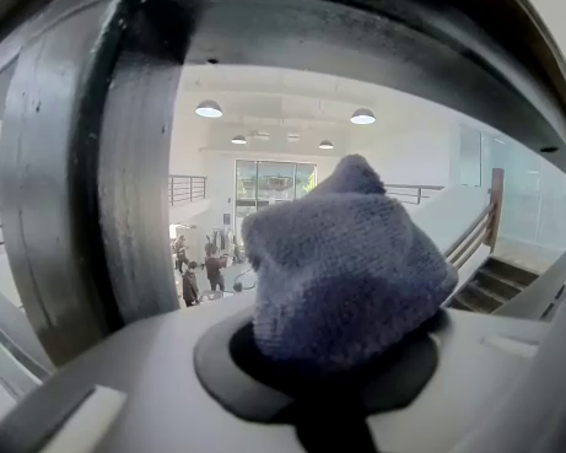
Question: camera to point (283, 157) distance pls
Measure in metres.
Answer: 5.38

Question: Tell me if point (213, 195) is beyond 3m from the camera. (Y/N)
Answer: Y

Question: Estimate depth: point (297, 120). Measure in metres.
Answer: 4.44

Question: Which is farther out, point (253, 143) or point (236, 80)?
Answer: point (253, 143)

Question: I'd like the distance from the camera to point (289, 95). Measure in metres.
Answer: 3.16

